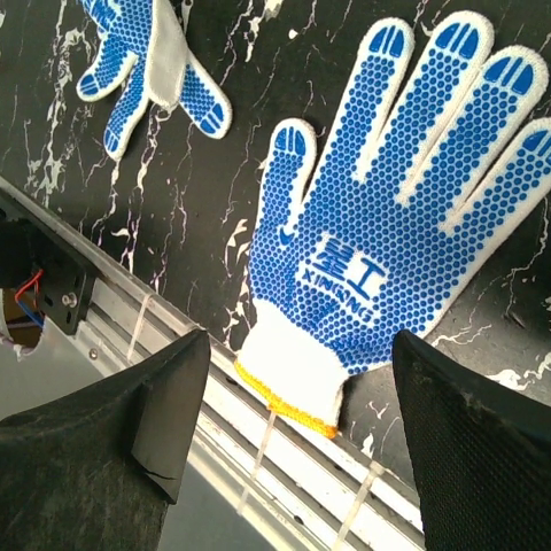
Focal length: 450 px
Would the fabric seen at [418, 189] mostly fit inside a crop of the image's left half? No.
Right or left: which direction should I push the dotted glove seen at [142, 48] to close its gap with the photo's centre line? Right.
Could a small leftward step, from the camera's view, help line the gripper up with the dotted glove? Yes.
